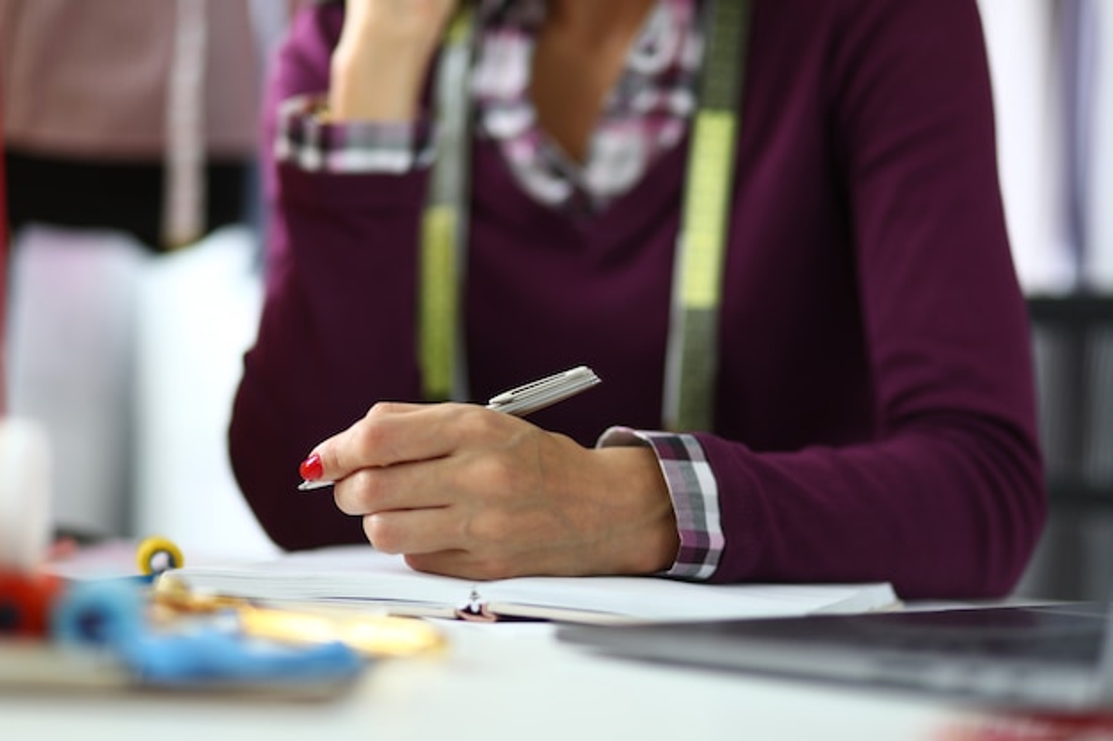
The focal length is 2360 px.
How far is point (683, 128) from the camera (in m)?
1.293
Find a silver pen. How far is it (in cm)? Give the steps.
Location: (525, 398)
Endpoints: (297, 487), (592, 374)
Apparent size = √((592 - 297)² + (487 - 374)²) = 316 px
True size ≈ 13.0 cm
Depth = focal length · true size / apparent size = 2360 · 13.0 / 316 = 97.1 cm
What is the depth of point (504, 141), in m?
1.313
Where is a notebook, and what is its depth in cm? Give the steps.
Location: (505, 594)
Endpoints: (164, 578), (889, 605)
Apparent size = √((889 - 164)² + (605 - 578)²) = 726 px
True size ≈ 27.2 cm
Depth = focal length · true size / apparent size = 2360 · 27.2 / 726 = 88.4 cm
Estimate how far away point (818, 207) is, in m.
1.262
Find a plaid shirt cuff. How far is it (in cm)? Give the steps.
Location: (347, 141)
Endpoints: (278, 132), (432, 151)
Apparent size = √((432 - 278)² + (151 - 132)²) = 155 px
True size ≈ 7.5 cm
Depth = focal length · true size / apparent size = 2360 · 7.5 / 155 = 114.2 cm
